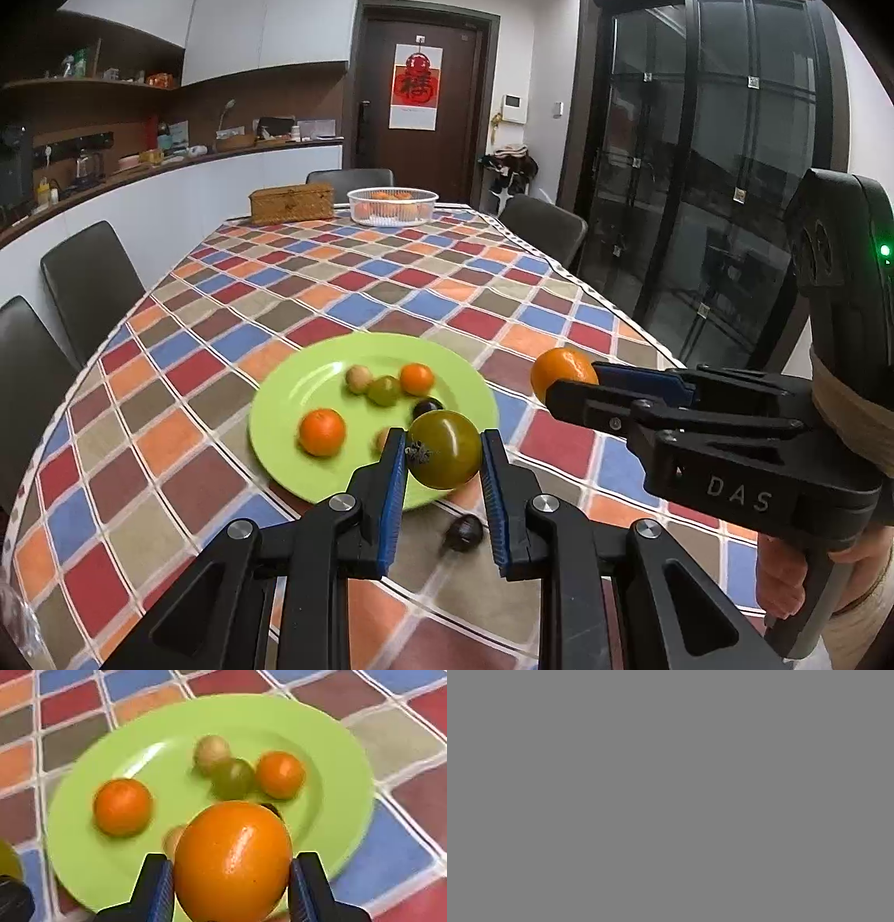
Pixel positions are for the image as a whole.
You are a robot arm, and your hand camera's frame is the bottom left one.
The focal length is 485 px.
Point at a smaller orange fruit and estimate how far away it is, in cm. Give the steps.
Location: (281, 775)
Opposite edges: (255, 776), (306, 776)
Apparent span = 306 − 255 = 51 px
Actual span ≈ 3.3 cm
Depth = focal length × actual span ÷ apparent span = 485 × 3.3 ÷ 51 = 31.4 cm
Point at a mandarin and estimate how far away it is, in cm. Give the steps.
Location: (124, 806)
Opposite edges: (92, 808), (153, 808)
Apparent span = 153 − 92 = 61 px
Actual span ≈ 4.0 cm
Depth = focal length × actual span ÷ apparent span = 485 × 4.0 ÷ 61 = 31.8 cm
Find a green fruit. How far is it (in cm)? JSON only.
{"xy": [232, 778], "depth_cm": 31.9}
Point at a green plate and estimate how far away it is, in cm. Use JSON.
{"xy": [326, 762], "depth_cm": 32.7}
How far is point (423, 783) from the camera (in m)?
0.32
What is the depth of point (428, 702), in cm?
38.9
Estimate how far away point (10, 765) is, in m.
0.42
